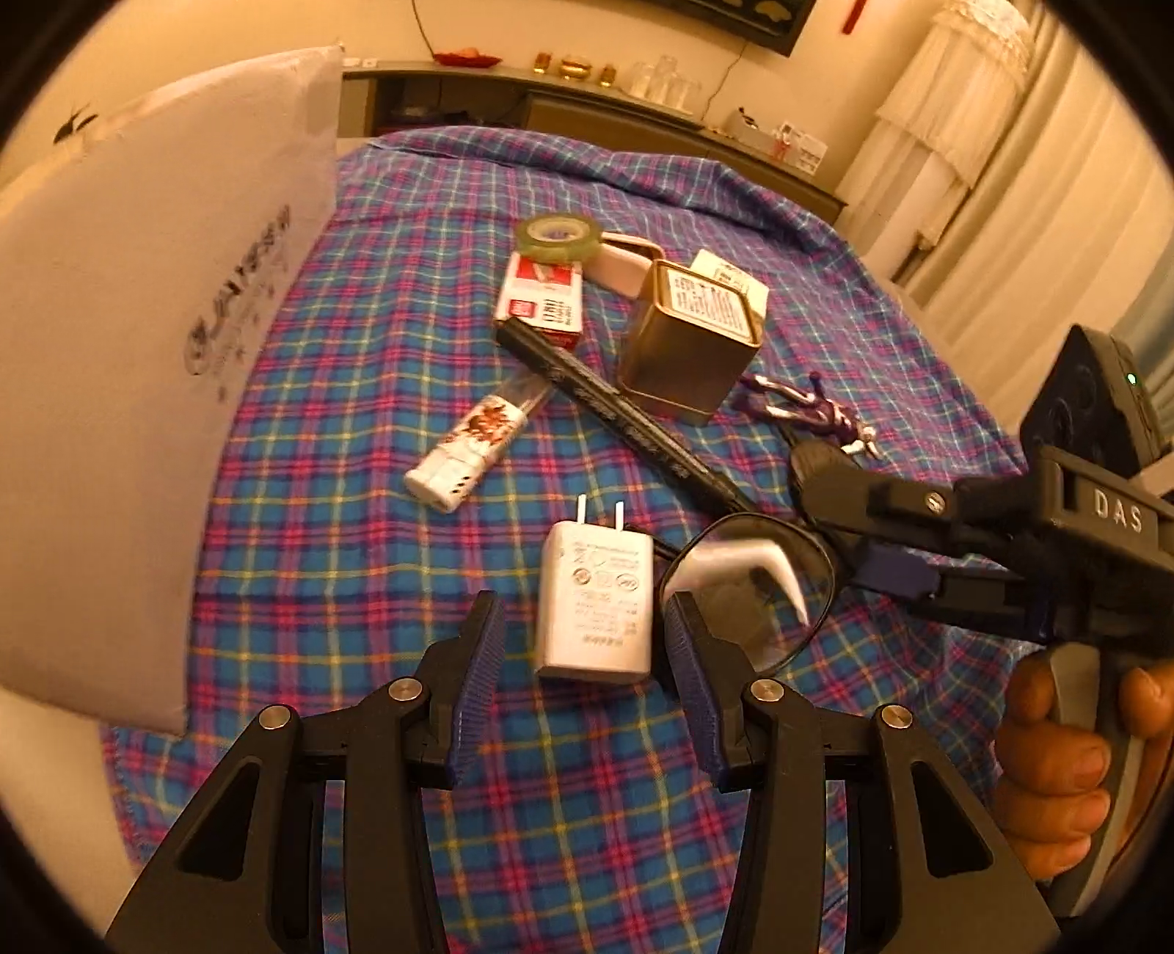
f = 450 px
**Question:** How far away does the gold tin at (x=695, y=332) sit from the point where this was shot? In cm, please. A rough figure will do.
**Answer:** About 16 cm.

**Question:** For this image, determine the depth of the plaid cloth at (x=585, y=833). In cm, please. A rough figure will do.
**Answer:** 10 cm, roughly.

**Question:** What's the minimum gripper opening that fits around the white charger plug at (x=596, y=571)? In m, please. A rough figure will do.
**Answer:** It's about 0.03 m across.

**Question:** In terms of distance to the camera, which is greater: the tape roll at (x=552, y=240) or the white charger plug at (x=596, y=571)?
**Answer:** Looks like the tape roll.

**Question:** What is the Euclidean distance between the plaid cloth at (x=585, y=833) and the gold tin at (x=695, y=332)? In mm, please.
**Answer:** Estimated: 173 mm.

